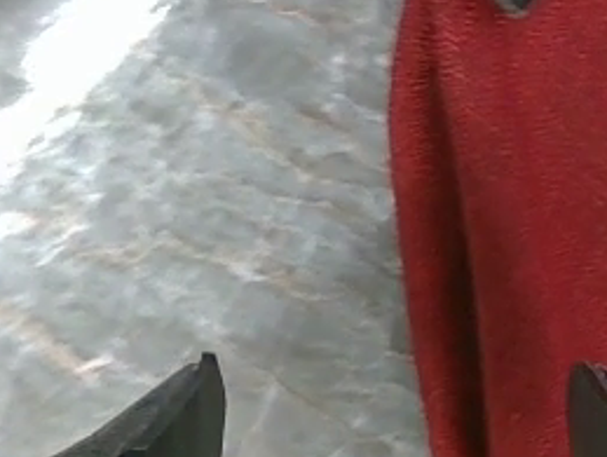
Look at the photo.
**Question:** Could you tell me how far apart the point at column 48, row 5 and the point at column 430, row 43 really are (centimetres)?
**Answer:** 7.3 centimetres

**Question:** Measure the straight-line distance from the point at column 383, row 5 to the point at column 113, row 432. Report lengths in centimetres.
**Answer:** 10.4 centimetres

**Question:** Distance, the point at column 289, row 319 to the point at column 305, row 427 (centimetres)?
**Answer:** 2.3 centimetres

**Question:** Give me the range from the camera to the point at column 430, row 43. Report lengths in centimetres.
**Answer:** 17.5 centimetres

